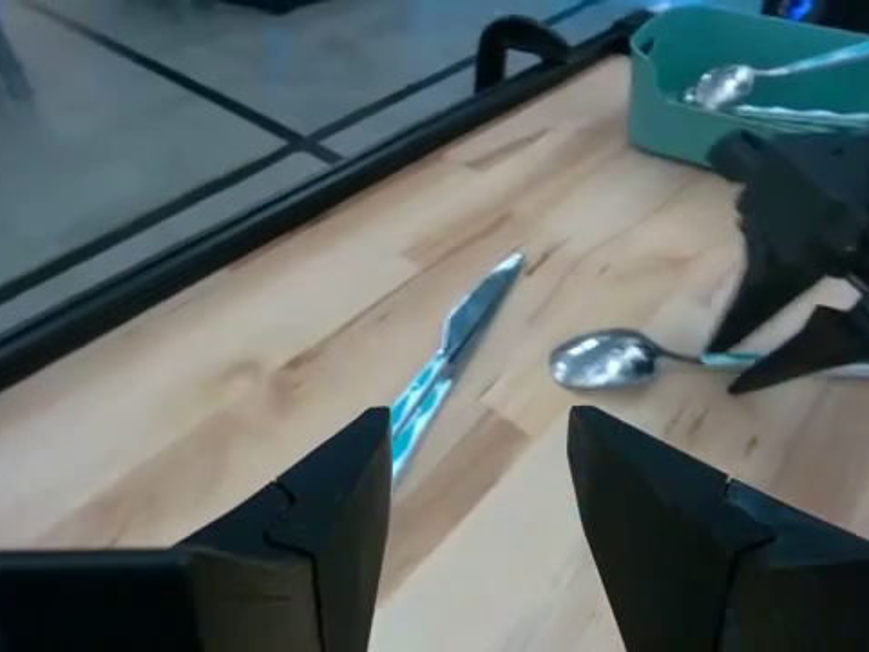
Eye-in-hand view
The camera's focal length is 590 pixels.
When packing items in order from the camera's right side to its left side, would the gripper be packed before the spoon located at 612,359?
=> no
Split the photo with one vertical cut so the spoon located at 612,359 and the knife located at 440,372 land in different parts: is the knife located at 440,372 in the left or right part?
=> left
